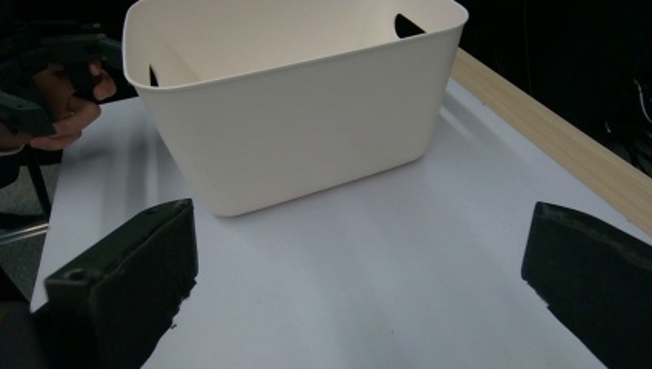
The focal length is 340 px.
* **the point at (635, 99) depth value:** 44 inches
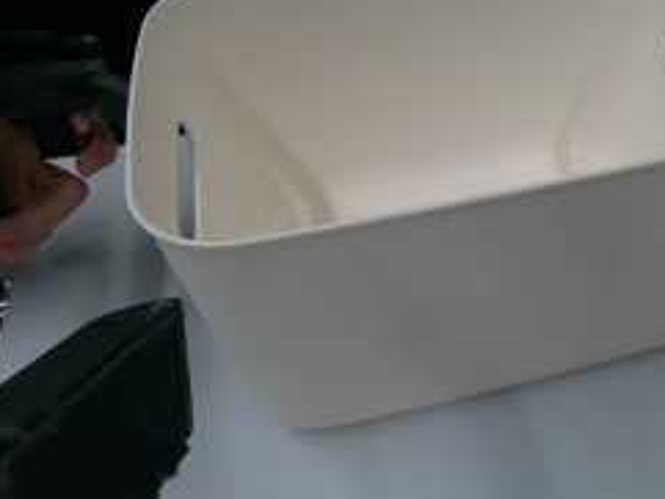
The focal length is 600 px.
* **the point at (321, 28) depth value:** 13 inches
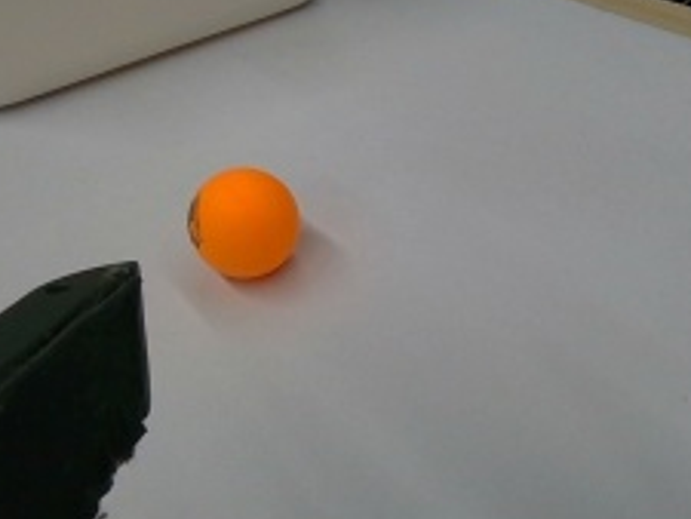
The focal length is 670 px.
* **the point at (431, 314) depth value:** 9 inches
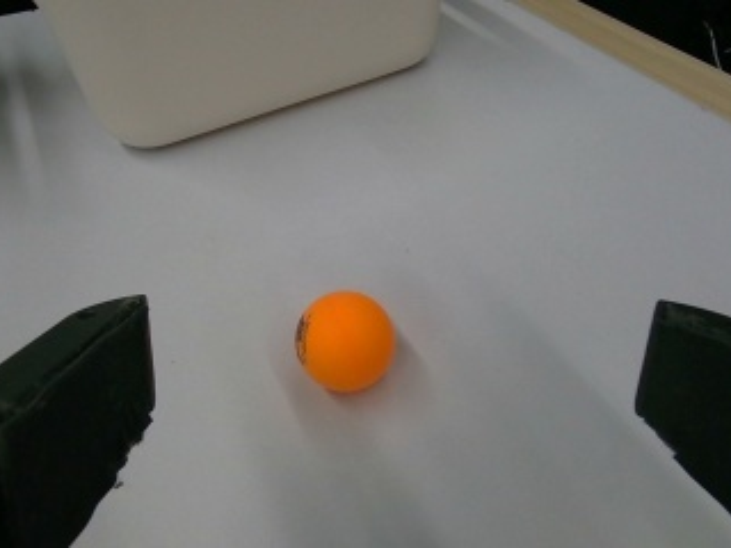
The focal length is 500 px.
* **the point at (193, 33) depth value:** 10 inches
